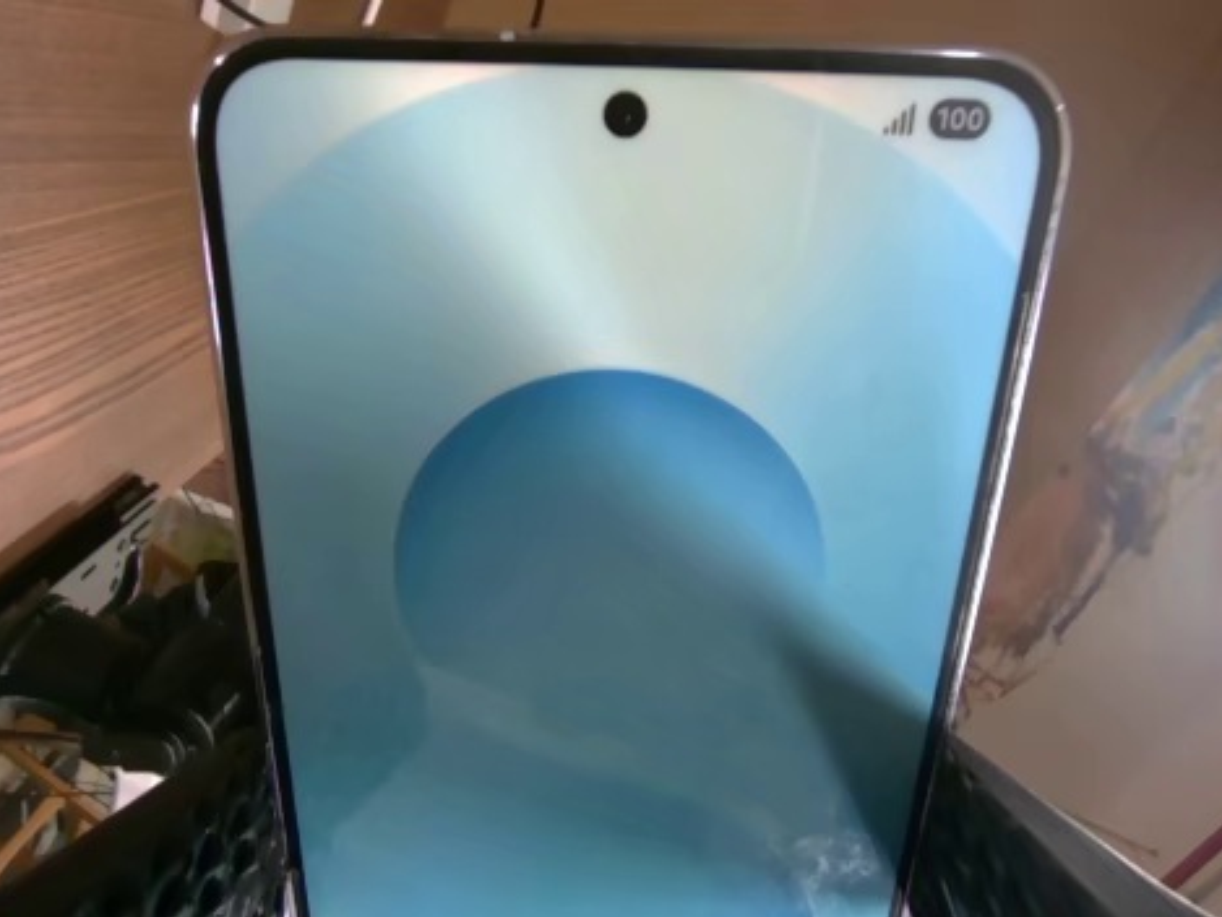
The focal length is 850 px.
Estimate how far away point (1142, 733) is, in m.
2.361
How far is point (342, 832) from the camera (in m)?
0.094
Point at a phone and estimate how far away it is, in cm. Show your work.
Pixel: (626, 277)
Endpoints: (235, 487), (996, 487)
Apparent span = 996 - 235 = 761 px
Actual span ≈ 7.1 cm
Depth = focal length · actual span / apparent span = 850 · 7.1 / 761 = 7.9 cm
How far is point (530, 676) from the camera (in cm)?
8.6
